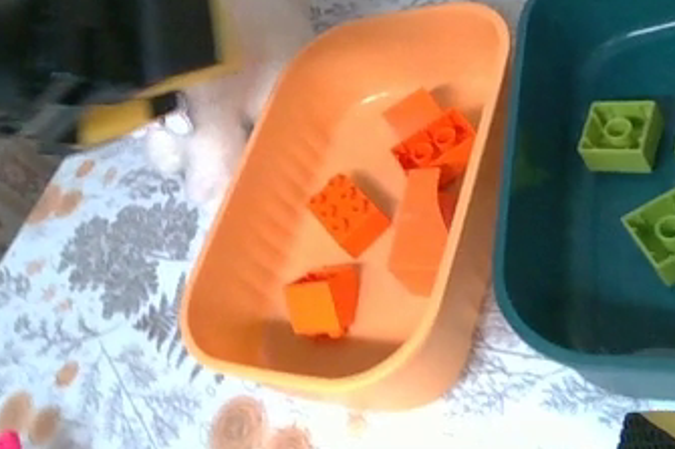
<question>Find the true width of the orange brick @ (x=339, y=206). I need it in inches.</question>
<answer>My estimate is 1.3 in.</answer>
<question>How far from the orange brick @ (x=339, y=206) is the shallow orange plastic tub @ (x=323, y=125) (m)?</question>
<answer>They're about 0.078 m apart.</answer>
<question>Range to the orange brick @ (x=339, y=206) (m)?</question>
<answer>I'd say 0.485 m.</answer>
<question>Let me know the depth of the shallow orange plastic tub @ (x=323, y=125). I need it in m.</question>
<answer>Its depth is about 0.544 m.</answer>
